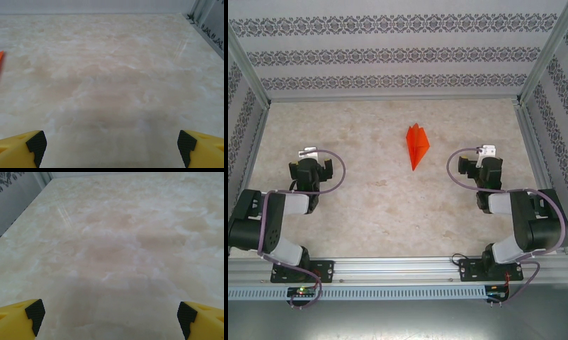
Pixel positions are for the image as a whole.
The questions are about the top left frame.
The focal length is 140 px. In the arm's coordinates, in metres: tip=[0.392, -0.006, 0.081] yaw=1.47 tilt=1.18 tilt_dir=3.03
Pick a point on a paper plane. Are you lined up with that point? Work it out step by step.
Paper plane: at (1, 57)
Going straight down, the gripper lands at: (112, 163)
Offset right in the image ~ -0.199 m
Offset up in the image ~ 0.167 m
Image right, in the arm's axes = (cos(yaw), sin(yaw)) = (cos(1.47), sin(1.47)) = (0.101, 0.995)
Image up, in the arm's axes = (-sin(yaw), cos(yaw)) = (-0.995, 0.101)
Move = offset right * image right + offset up * image up = -0.199 * (0.101, 0.995) + 0.167 * (-0.995, 0.101) = (-0.186, -0.181) m
New position = tip + move = (0.392, -0.006) + (-0.186, -0.181) = (0.206, -0.187) m
Length of the move = sqrt((-0.186)**2 + (-0.181)**2) = 0.260 m
Lined up (within 0.02 m)? 0.260 >= 0.02, so no
